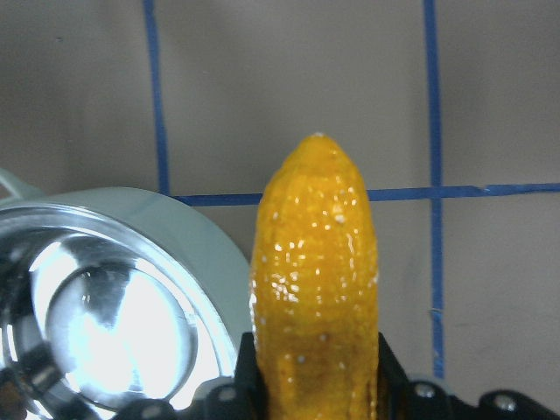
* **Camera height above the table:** 35 cm
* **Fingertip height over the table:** 20 cm
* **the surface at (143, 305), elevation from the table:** 6 cm
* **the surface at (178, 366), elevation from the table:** 6 cm
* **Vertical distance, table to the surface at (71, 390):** 7 cm
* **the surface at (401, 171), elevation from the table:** 0 cm
